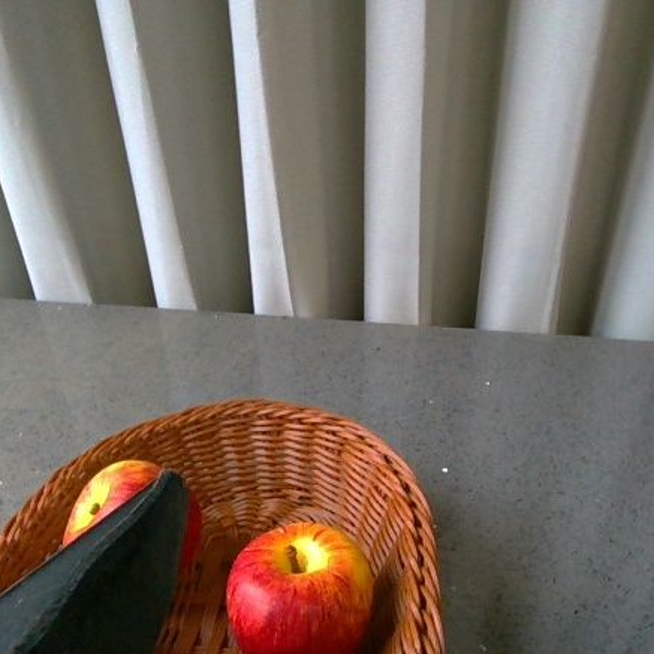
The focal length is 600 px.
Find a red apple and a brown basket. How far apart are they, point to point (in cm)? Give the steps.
Red apple: pixel (301, 579), depth ≈ 27.9 cm
Brown basket: pixel (265, 464), depth ≈ 43.0 cm
Offset across the image ≈ 5.2 cm
Depth offset = 43.0 − 27.9 = 15.1 cm
Total distance = √(offset across the image² + depth offset²) = √(5.2² + 15.1²) = 16.0 cm
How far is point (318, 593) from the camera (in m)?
0.275
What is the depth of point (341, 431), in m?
0.401
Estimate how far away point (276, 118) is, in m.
0.561
